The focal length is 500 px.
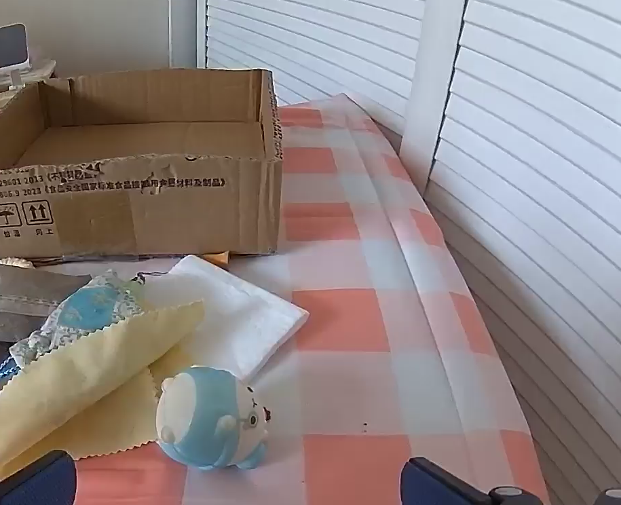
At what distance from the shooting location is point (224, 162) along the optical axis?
312 millimetres

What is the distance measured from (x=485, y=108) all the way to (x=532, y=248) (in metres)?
0.13

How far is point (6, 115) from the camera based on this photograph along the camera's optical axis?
407 millimetres

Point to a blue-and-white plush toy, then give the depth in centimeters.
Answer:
(214, 419), 19.9 centimeters

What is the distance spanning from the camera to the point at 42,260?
13.08 inches

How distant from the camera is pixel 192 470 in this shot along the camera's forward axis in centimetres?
21.5

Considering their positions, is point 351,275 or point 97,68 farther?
point 97,68

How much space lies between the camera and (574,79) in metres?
0.35

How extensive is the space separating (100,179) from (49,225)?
0.178 feet

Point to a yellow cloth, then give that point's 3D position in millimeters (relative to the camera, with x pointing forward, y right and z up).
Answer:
(81, 385), at (218, -109, -62)

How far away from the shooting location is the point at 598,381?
38.0 cm

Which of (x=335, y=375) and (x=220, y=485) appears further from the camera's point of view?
(x=335, y=375)

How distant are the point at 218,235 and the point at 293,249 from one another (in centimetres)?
5.9

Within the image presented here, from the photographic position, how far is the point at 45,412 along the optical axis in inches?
7.94

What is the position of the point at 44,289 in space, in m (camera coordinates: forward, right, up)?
(0.278, -0.161, -0.018)

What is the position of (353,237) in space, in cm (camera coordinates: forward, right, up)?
(38.9, 3.3, 1.2)

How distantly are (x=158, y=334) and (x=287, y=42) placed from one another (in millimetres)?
661

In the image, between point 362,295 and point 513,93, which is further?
point 513,93

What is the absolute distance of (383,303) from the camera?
330mm
